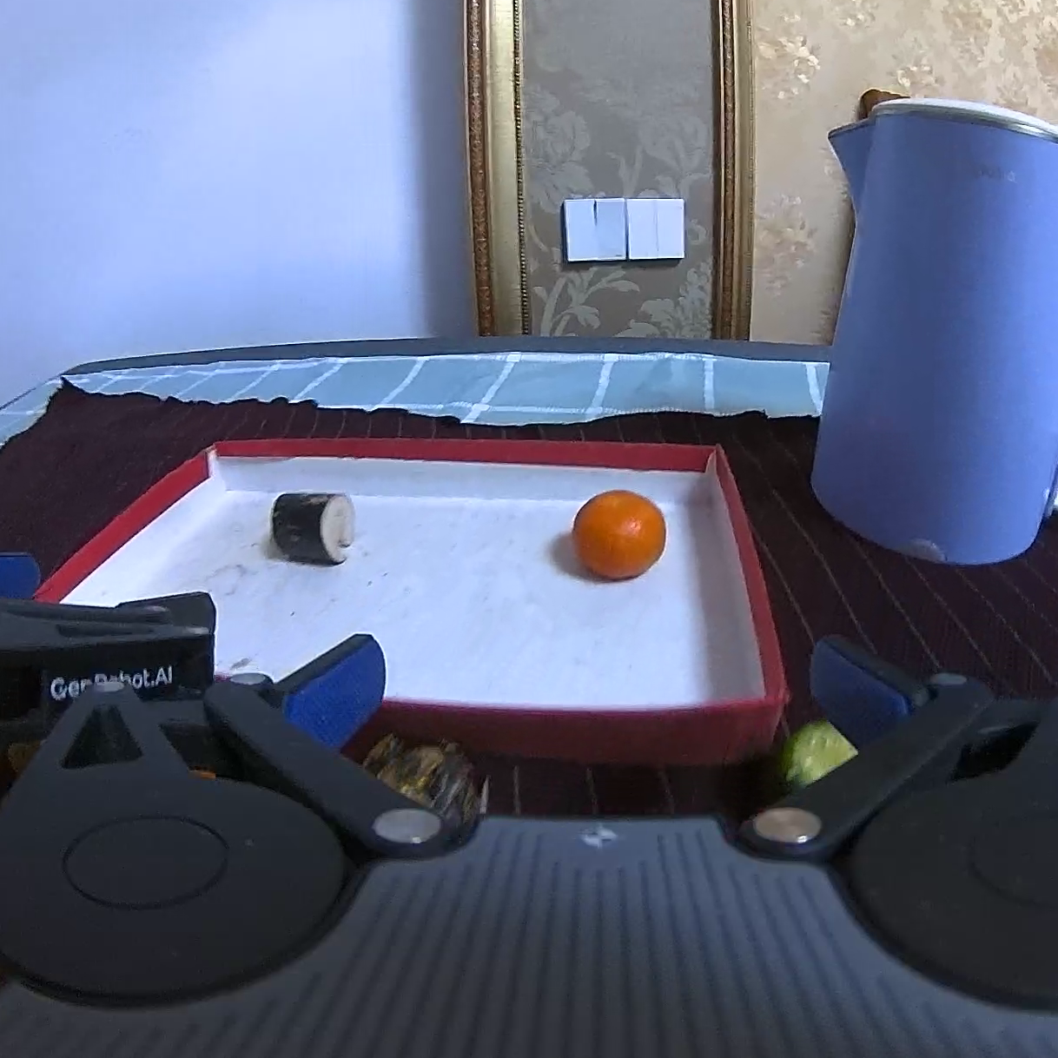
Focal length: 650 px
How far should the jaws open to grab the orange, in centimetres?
4.2 centimetres.
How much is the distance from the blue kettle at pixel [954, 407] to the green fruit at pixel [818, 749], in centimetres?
18.7 centimetres.
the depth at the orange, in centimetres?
28.2 centimetres.
